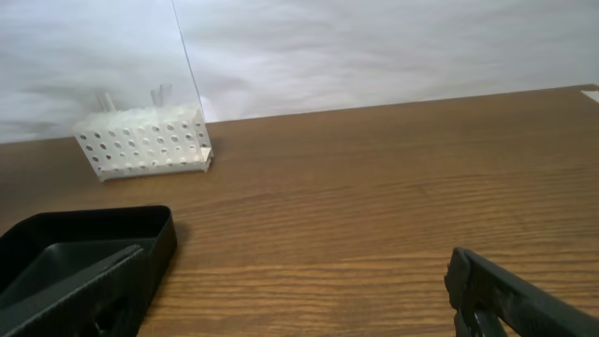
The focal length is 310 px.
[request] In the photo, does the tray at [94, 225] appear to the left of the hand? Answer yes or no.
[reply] yes
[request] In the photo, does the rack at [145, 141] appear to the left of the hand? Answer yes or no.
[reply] yes
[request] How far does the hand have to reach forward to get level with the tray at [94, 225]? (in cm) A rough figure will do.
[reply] roughly 21cm
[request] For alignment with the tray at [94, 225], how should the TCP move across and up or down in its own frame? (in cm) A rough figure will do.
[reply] 25cm left, 15cm down
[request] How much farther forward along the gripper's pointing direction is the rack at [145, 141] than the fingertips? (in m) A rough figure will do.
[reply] roughly 0.34m
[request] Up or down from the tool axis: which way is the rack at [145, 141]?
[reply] down
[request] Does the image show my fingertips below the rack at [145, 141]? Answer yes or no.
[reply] yes
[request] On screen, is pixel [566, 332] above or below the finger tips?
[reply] below
